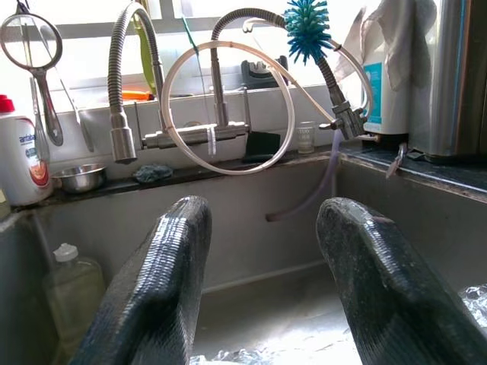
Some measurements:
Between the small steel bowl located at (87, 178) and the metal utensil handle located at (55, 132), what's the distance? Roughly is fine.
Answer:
~10cm
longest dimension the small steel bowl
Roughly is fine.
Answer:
It measures roughly 9cm.
